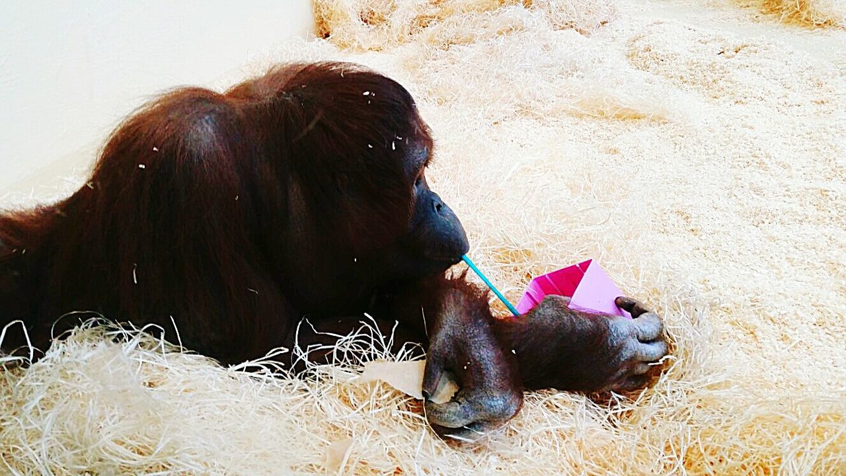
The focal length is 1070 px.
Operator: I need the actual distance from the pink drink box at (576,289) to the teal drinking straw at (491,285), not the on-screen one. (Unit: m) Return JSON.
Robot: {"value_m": 0.11}
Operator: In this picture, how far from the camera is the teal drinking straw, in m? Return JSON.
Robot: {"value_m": 1.34}
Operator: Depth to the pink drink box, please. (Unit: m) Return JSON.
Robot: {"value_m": 1.31}
